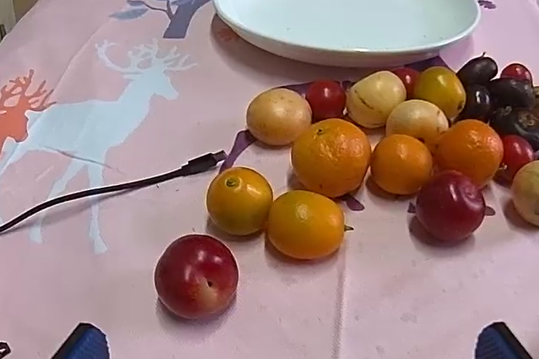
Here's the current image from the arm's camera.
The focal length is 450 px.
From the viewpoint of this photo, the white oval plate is 435 mm away.
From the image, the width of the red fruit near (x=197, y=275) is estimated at 41 mm.
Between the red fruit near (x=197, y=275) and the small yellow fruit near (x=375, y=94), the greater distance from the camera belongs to the small yellow fruit.
